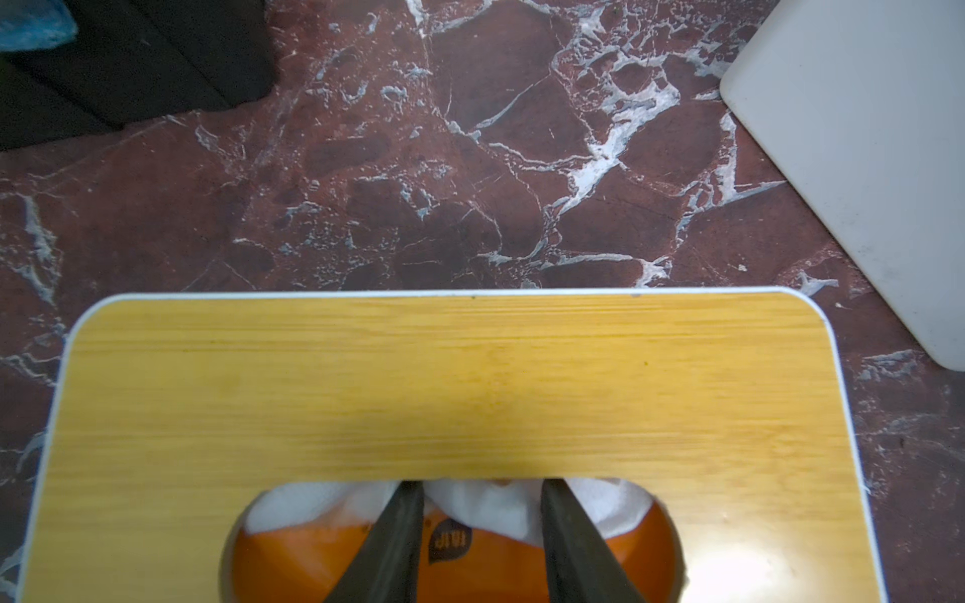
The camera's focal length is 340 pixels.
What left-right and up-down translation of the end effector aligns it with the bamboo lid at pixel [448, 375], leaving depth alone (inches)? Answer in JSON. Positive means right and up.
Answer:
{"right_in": -0.4, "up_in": 1.2}
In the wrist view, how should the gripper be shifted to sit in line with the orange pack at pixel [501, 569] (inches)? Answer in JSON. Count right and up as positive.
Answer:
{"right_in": 0.2, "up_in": -0.7}
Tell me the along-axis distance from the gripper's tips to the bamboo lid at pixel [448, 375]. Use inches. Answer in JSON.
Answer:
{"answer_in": 0.4}
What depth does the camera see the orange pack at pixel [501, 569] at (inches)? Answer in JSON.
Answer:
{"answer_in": 3.8}
